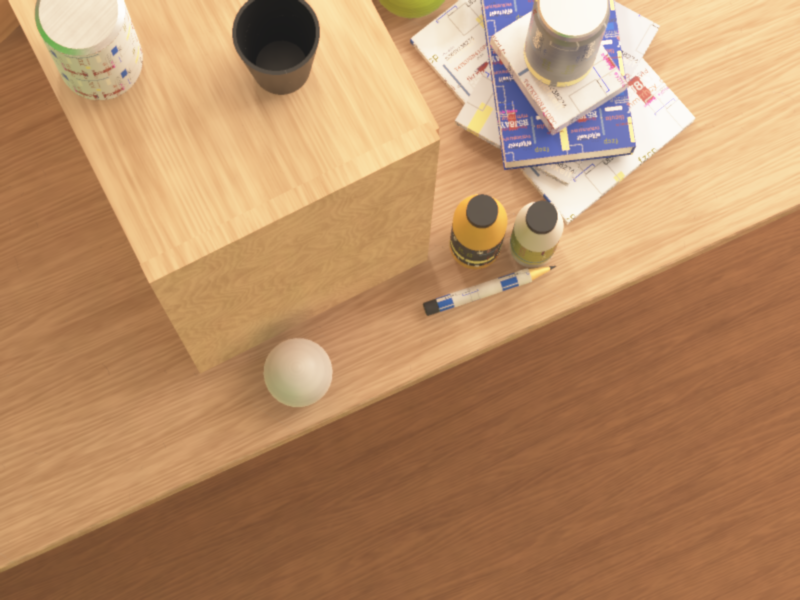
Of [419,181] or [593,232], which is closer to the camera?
[419,181]

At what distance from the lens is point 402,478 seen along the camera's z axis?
2744 millimetres

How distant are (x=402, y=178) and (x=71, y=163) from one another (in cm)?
51.9

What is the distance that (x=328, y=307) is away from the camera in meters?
2.021

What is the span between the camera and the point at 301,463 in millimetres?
2746

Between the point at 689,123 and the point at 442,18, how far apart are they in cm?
27.1

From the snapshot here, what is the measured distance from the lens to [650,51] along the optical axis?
2084 mm

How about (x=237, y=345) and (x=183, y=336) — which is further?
(x=237, y=345)

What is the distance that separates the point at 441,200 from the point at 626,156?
191 millimetres

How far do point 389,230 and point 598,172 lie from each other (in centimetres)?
31.3

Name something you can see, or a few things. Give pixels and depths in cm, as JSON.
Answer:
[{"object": "marker", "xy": [483, 290], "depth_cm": 202.1}]

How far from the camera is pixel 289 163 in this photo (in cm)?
159.2

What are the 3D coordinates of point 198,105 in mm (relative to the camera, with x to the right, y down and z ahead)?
(-158, -152, 1600)

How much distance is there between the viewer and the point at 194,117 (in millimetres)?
1599

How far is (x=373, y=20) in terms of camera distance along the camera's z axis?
1615 mm

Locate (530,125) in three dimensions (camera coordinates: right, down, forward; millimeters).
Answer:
(128, -171, 2009)

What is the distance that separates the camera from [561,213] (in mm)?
2040
